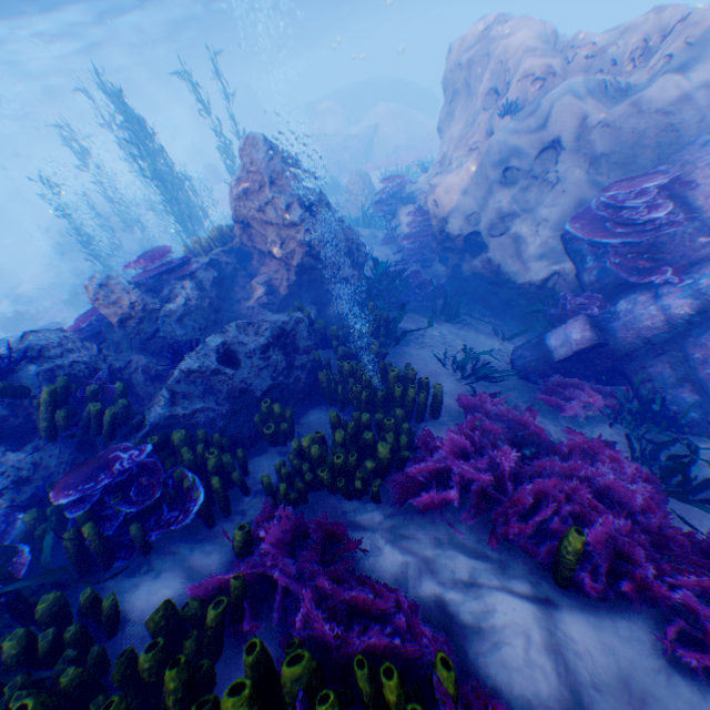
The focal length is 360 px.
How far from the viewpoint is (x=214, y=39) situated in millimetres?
30922

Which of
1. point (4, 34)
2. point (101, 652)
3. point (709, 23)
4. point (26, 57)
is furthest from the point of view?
point (26, 57)

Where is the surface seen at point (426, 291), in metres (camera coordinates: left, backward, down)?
(-1.87, -9.27, -1.67)

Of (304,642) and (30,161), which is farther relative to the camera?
(30,161)

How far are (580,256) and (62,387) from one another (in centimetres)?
886

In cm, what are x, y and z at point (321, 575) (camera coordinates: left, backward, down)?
(30, -310, 192)

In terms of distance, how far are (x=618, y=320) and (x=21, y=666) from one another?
8.19 m

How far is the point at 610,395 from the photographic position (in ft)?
20.4

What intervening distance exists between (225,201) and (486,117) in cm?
2634

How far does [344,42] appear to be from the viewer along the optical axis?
178ft

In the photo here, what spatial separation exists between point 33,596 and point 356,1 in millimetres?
49251

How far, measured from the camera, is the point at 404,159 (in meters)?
25.0

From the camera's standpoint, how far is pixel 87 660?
9.53ft

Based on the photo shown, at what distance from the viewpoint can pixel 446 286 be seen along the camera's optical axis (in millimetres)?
10203

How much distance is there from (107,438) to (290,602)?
321 centimetres

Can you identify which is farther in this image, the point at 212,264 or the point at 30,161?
the point at 30,161

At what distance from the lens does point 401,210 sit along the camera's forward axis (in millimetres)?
12352

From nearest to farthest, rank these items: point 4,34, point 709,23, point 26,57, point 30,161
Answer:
point 709,23 < point 4,34 < point 26,57 < point 30,161

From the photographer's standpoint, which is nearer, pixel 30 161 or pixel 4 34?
pixel 4 34

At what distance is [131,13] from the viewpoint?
2098 centimetres

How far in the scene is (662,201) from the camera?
5766 millimetres

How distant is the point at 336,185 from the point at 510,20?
11.8 meters

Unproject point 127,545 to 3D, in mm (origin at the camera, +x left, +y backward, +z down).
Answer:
(2441, -3801, 2037)
